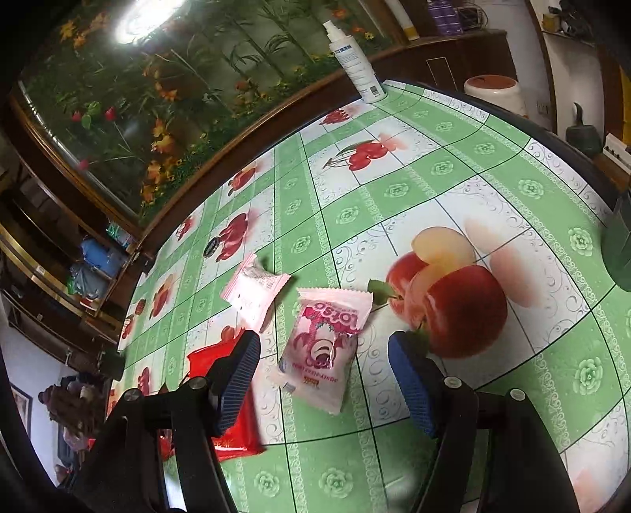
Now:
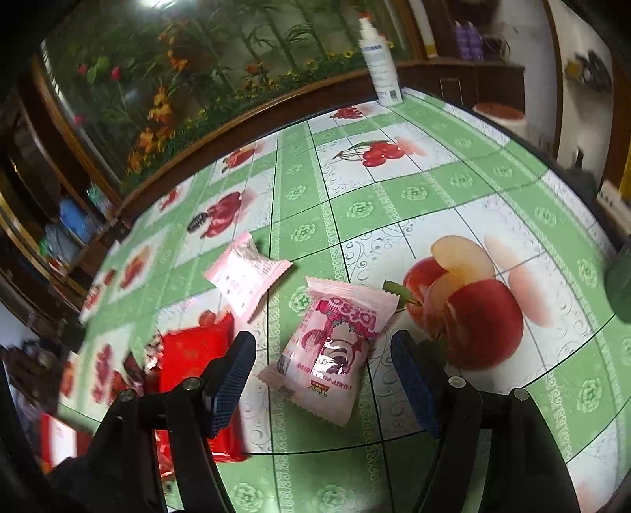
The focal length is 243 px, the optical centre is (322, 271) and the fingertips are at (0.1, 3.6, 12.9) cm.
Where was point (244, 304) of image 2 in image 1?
[255, 317]
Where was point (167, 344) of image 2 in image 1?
[193, 361]
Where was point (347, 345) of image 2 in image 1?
[329, 343]
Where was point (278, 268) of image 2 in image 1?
[279, 282]
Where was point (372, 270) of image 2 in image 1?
[358, 272]
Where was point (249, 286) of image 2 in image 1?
[257, 301]
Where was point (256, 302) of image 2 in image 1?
[264, 314]
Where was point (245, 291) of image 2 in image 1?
[254, 306]
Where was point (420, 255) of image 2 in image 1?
[402, 251]
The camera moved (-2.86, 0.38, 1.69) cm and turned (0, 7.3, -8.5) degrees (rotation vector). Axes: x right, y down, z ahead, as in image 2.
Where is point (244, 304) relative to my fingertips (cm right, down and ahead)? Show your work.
Match in image 1: (255, 317)
Lens distortion: small
With the camera's turn undone = (255, 317) rotated by (0, -7.3, 8.5) degrees = (214, 306)
Shift in x = 214 - 244 = -30 px
Pixels from centre = 214 - 322 = -108 px
Depth = (focal length · move right - pixels from centre · move ahead) / shift = (243 · (-2.86) - (-108) · 1.69) / (-30) = (-694.98 - (-182.52)) / (-30) = -512.46 / (-30) = 17.1 cm
Right of the camera ≈ -5.7 cm
Down from the camera ≈ 2.4 cm
From the fingertips = (right, down, depth) - fingertips = (-5.7, 2.4, 17.1) - (0.1, 3.6, 12.9) = (-5.8, -1.2, 4.2) cm
Would closing now pinch that exact spot? no
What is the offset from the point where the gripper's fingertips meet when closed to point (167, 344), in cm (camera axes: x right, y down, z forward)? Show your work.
Match in image 1: (193, 361)
Lens distortion: too large to triangulate
Estimated depth ≈ 14.7 cm
Right of the camera ≈ -11.4 cm
Down from the camera ≈ 5.3 cm
From the fingertips = (right, down, depth) - fingertips = (-11.4, 5.3, 14.7) - (0.1, 3.6, 12.9) = (-11.5, 1.7, 1.8) cm
Would closing now pinch that exact spot? no
